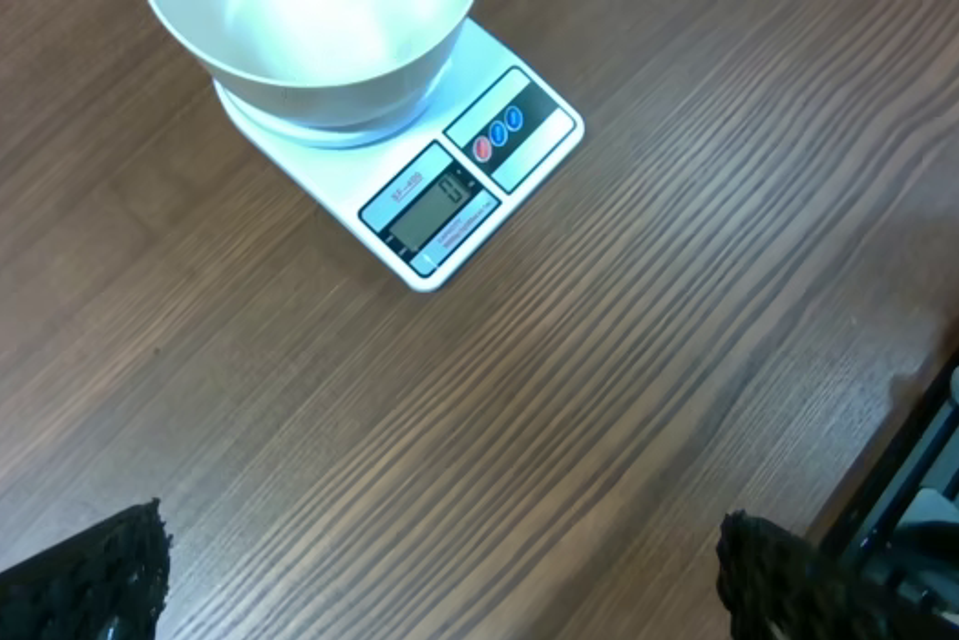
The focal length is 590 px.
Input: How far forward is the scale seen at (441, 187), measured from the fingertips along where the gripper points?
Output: Approx. 0.278 m
